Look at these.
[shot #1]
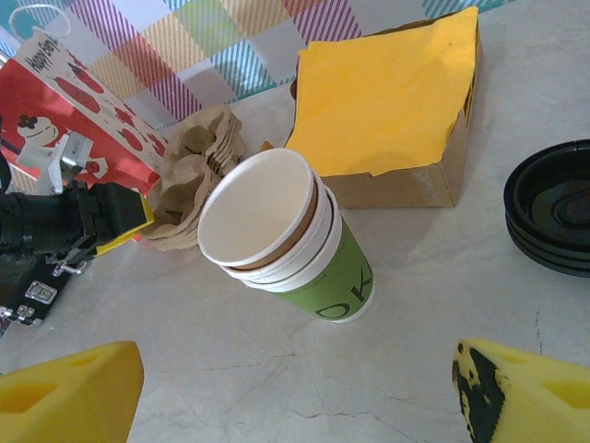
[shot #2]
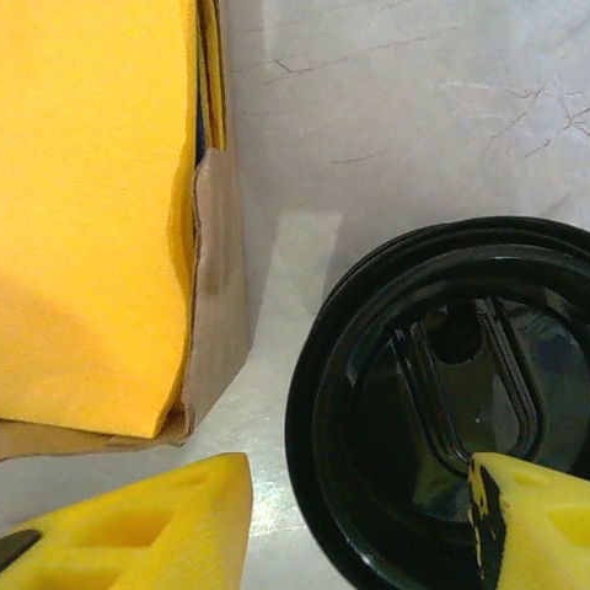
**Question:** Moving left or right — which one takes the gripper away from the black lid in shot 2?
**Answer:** left

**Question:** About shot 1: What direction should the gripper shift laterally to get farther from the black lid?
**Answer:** left

